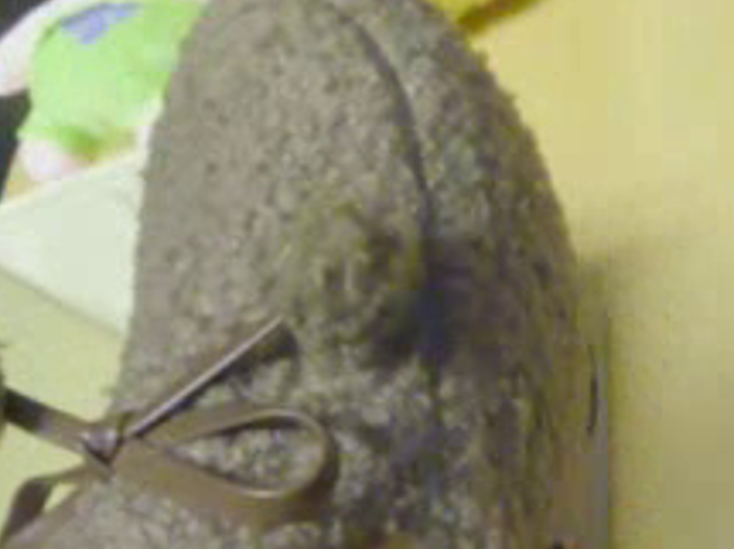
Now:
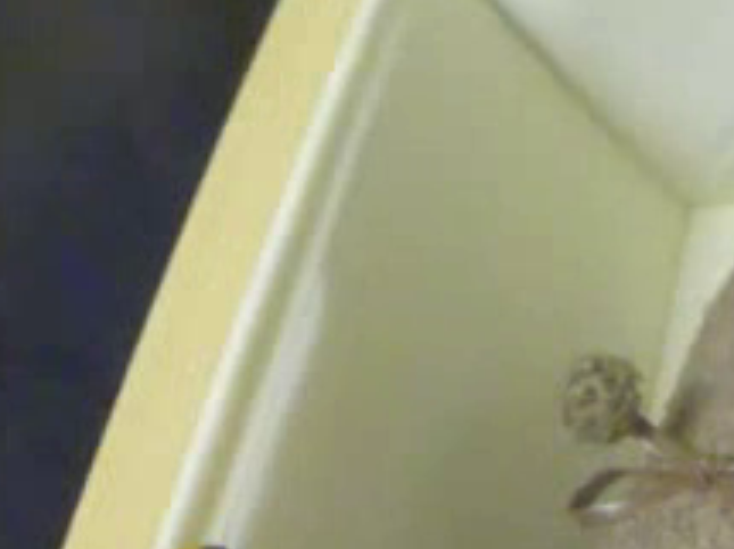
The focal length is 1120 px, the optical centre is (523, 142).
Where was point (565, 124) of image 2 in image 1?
[86, 342]
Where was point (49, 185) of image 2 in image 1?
out of view
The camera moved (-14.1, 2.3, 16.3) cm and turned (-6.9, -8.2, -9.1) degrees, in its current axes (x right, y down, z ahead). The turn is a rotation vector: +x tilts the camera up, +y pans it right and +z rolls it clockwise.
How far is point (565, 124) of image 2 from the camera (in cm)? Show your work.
Same point in image 1: (86, 342)
Lens distortion: too large to triangulate
Depth by eye ≈ 31.3 cm
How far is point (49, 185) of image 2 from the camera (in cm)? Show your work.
Same point in image 1: out of view, so can't triangulate
Depth by eye ≈ 62.6 cm
